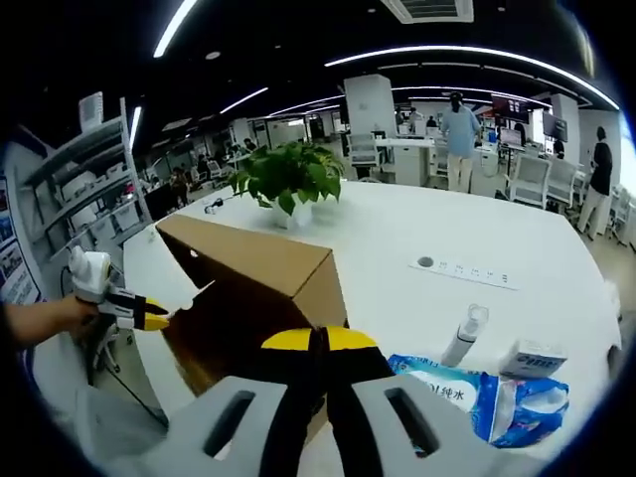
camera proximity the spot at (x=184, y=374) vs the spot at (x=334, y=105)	the spot at (x=184, y=374)
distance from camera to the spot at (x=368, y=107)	4.7 m
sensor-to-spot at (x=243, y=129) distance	5.9 m
